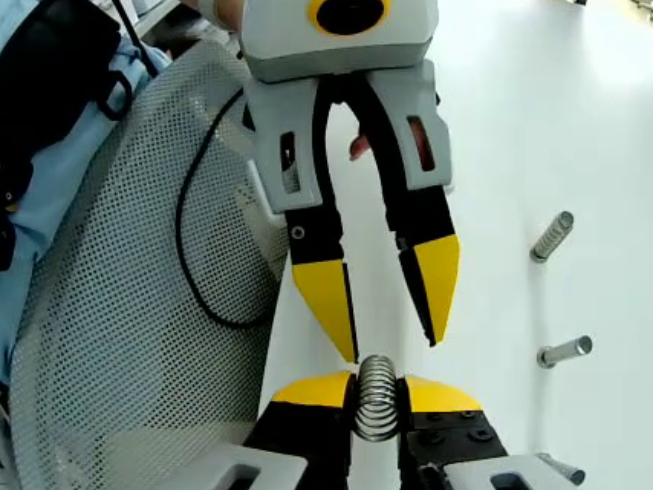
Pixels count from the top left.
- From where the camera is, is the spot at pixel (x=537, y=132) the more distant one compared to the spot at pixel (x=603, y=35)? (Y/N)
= N
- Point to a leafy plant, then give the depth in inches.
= Not in frame
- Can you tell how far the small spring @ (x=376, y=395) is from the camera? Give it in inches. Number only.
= 3.9
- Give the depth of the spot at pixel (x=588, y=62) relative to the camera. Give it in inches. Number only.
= 11.8
